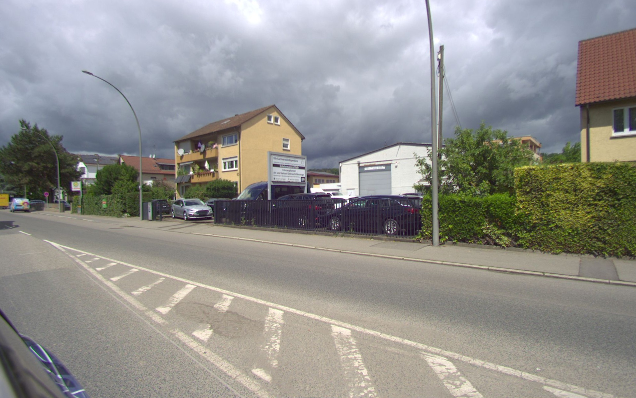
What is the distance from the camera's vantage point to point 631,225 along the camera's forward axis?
7.37 meters

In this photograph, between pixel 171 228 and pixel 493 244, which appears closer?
pixel 493 244

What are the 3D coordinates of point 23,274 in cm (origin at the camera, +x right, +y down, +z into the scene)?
(-591, 151, 674)

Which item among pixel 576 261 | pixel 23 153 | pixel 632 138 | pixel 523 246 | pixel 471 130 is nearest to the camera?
pixel 576 261

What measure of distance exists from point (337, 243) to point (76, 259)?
7.34 m

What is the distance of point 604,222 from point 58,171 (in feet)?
198

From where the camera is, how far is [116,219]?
88.3ft

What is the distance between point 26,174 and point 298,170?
165 feet

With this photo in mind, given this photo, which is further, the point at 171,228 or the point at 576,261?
the point at 171,228

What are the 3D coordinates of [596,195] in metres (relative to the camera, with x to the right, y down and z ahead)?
(6.60, -0.05, 7.70)

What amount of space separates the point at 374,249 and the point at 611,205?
5.67 meters

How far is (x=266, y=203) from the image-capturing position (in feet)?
51.2

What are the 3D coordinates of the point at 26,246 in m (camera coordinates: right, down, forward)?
(-9.60, 1.59, 11.07)

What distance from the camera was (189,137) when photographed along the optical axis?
43.4 meters

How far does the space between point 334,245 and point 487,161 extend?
5.51m

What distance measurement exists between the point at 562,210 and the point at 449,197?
2736 millimetres

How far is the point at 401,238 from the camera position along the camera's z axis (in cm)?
1107

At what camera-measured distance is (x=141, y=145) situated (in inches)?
966

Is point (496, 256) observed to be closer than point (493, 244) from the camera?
Yes

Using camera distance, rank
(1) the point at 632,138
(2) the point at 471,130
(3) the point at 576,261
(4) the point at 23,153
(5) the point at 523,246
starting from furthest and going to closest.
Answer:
(4) the point at 23,153 > (1) the point at 632,138 > (2) the point at 471,130 > (5) the point at 523,246 > (3) the point at 576,261

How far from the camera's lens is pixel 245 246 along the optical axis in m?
11.1

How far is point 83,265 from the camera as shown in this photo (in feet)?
25.0

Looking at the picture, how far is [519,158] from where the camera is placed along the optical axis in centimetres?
1001
